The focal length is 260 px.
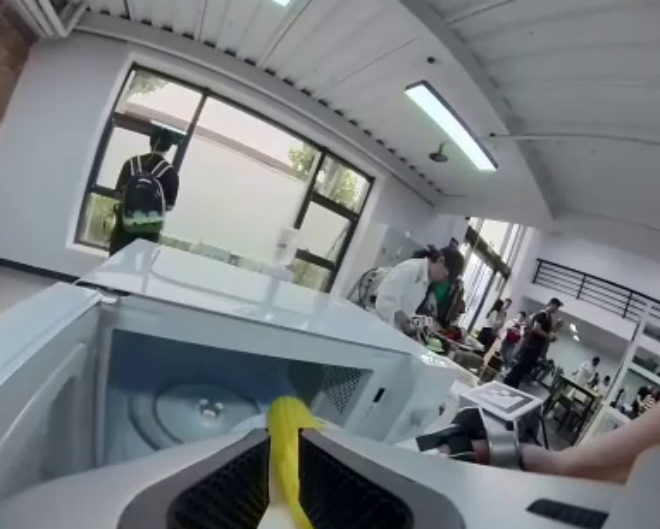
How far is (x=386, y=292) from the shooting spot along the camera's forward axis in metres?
1.66

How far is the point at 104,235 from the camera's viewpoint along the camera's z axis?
8.157 ft

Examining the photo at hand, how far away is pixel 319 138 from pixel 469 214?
248.1cm

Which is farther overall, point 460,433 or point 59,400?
point 460,433

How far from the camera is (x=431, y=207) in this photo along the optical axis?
4496mm

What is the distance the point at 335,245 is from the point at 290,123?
186.8 cm

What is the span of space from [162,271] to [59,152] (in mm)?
3308

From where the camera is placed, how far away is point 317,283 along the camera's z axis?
13.580 feet

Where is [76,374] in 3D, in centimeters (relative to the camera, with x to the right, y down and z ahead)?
(-15.1, 6.3, 10.4)

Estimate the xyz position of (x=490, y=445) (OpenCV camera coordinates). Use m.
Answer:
(0.139, 0.142, 0.173)

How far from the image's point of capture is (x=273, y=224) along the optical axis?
351.4 cm

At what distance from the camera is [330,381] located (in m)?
0.36

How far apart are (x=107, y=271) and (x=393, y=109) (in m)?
3.23

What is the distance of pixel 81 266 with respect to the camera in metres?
2.19

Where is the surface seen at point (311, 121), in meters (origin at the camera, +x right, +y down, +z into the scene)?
(-0.196, -1.817, 3.178)

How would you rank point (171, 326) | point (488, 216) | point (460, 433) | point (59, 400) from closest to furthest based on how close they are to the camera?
point (59, 400) → point (171, 326) → point (460, 433) → point (488, 216)

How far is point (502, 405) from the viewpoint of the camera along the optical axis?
0.713 ft

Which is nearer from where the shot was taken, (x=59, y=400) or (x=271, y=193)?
(x=59, y=400)

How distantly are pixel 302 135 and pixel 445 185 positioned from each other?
231.6cm

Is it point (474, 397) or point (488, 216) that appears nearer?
point (474, 397)

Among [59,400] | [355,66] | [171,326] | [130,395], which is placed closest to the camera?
[59,400]

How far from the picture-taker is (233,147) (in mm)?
3062

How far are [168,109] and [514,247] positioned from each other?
6958 mm
